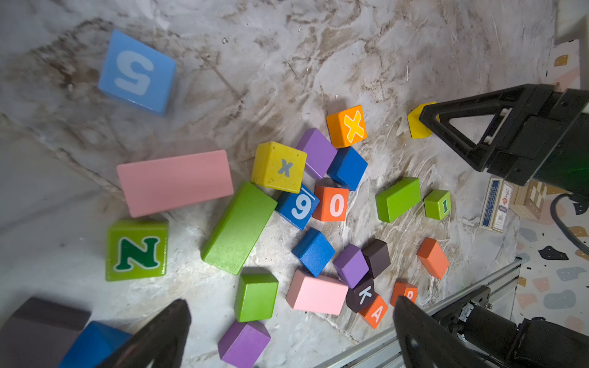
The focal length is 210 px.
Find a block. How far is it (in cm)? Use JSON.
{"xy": [136, 81], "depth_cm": 11.3}
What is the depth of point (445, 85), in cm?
27.6
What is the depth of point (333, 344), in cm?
23.6
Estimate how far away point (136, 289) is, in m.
0.139
